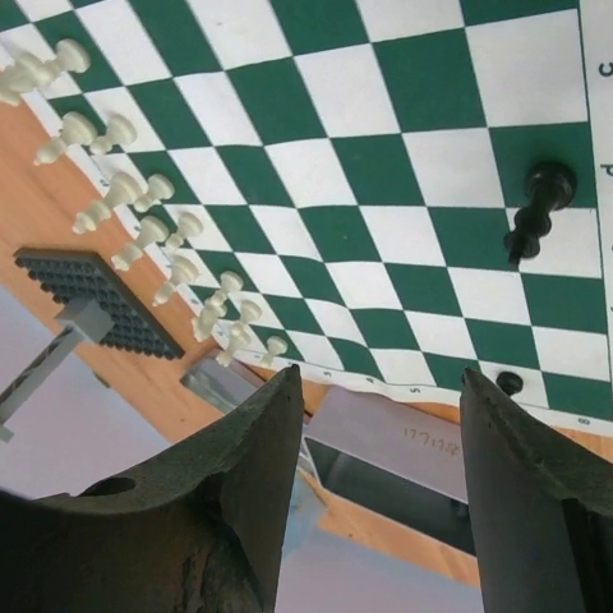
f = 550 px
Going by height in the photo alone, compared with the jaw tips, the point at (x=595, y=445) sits lower.
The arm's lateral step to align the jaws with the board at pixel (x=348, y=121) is 1.5 centimeters left.
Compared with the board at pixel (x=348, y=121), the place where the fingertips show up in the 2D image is lower.
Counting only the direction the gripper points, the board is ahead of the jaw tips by 12.8 centimeters.
